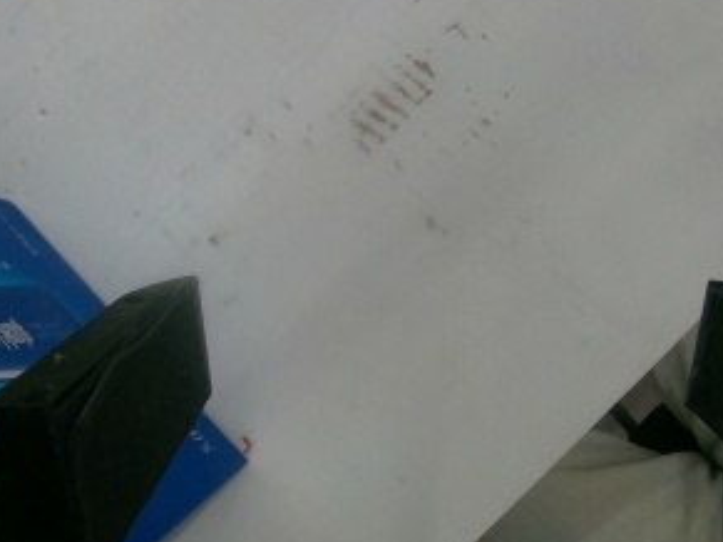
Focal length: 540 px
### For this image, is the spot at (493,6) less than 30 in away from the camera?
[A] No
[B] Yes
B

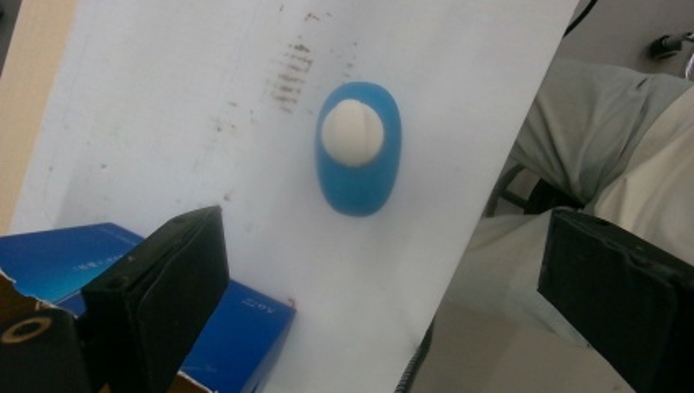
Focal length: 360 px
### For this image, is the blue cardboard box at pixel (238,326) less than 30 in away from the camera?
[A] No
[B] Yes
B

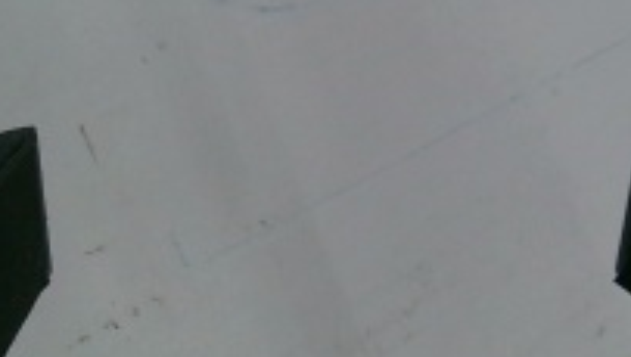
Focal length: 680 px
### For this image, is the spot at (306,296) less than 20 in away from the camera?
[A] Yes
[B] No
A

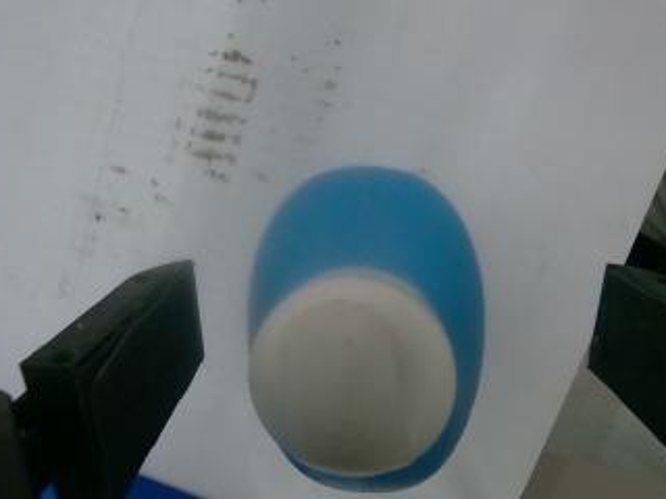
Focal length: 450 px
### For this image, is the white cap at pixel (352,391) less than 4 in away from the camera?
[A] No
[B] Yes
B

